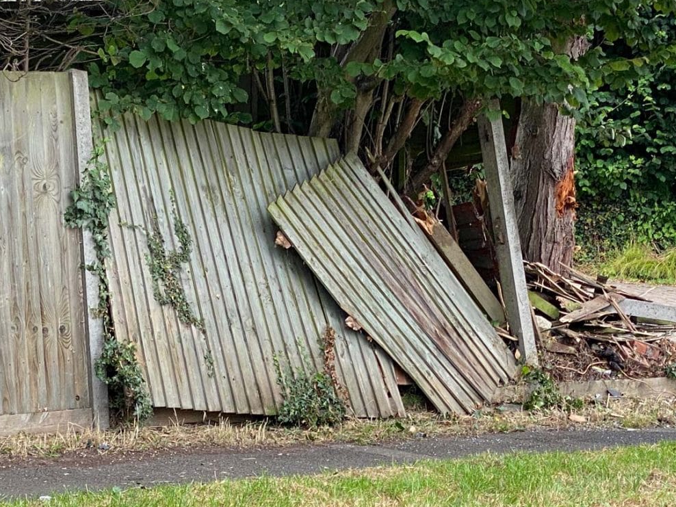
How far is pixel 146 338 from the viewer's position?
6.50 m

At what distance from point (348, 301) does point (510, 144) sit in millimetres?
3355

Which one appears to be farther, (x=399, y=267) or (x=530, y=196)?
(x=530, y=196)

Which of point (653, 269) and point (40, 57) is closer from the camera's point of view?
point (40, 57)

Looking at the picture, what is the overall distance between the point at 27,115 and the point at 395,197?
10.8ft

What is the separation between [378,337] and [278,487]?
2.69 metres

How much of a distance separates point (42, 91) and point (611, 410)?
17.4ft

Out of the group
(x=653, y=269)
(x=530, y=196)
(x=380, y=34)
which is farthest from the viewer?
(x=653, y=269)

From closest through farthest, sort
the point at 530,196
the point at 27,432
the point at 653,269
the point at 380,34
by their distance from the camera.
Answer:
the point at 27,432
the point at 380,34
the point at 530,196
the point at 653,269

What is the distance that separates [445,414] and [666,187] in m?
11.1

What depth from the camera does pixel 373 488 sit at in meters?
4.63

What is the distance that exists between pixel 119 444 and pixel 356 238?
265cm

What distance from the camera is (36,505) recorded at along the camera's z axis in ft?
13.8

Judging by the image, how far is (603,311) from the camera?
29.3 ft

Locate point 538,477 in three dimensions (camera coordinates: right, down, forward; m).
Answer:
(1.11, 1.23, 4.92)

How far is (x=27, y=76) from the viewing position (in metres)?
6.35

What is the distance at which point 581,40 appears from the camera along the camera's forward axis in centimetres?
957

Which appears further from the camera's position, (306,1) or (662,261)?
(662,261)

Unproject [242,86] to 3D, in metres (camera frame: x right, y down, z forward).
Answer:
(-0.89, -1.55, 8.32)

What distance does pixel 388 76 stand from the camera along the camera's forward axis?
7028 millimetres

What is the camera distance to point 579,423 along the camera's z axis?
7344 millimetres

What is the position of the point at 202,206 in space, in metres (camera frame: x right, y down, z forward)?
(-1.07, -0.37, 7.07)

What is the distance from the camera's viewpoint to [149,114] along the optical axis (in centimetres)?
671
